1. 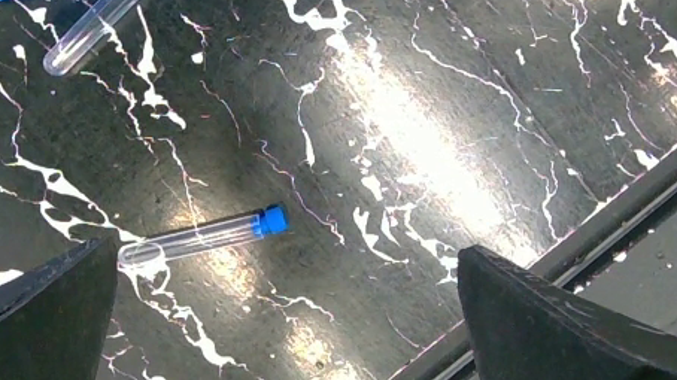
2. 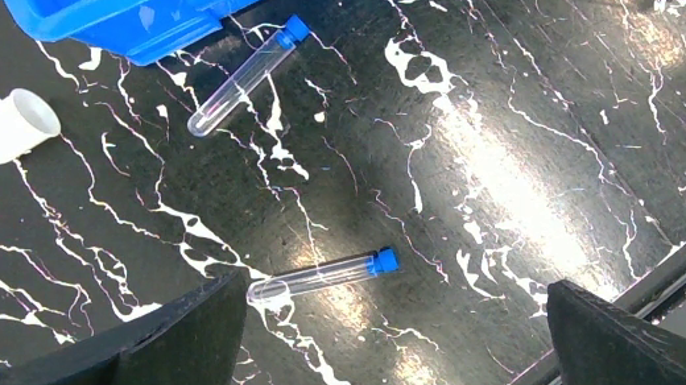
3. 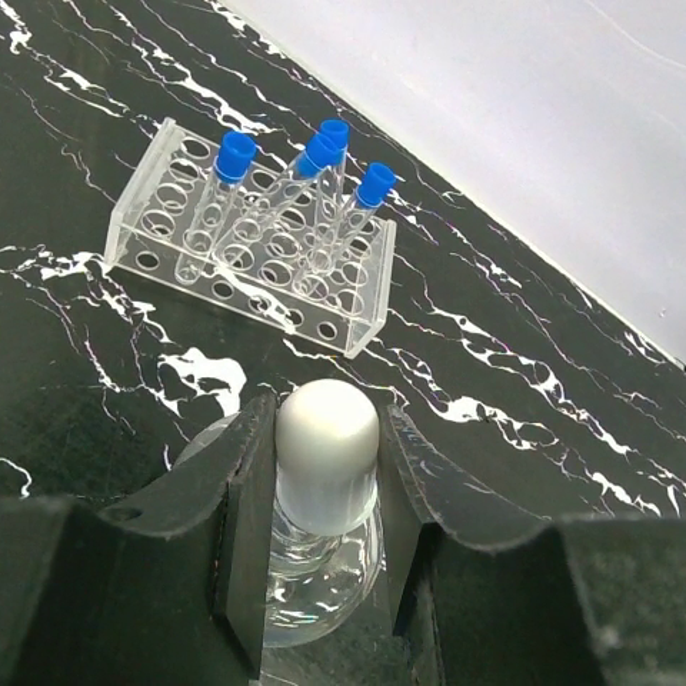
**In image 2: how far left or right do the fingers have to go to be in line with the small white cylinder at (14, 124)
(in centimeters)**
Left by 20.7 cm.

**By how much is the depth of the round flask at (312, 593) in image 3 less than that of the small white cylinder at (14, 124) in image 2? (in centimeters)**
10.3 cm.

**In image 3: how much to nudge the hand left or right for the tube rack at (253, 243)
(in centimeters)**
Left by 4.0 cm.

